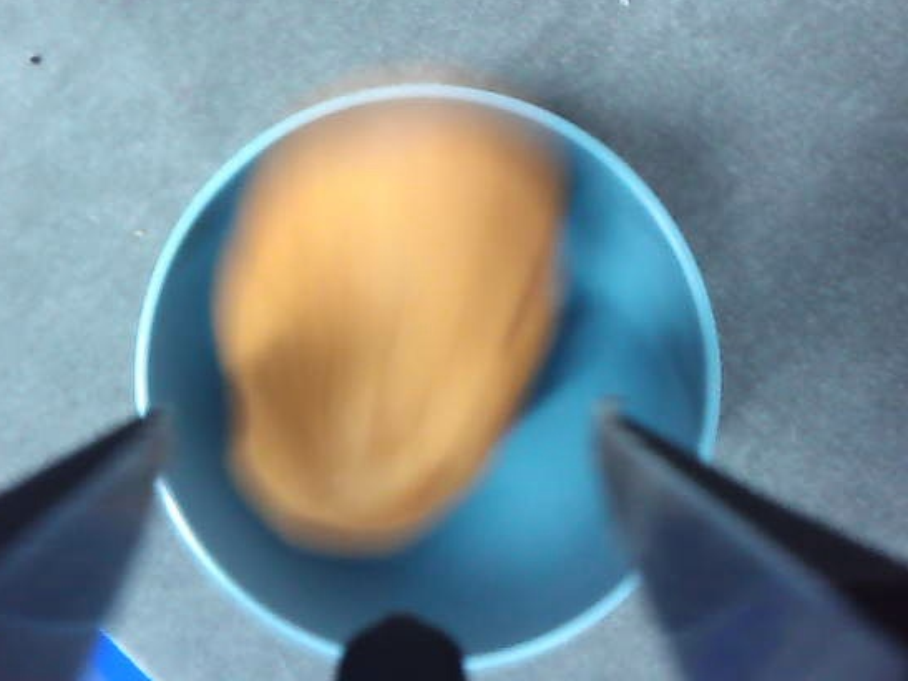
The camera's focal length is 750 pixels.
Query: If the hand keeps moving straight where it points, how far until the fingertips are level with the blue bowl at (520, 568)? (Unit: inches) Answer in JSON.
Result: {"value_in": 0.7}
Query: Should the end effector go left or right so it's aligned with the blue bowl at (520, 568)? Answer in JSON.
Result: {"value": "right"}
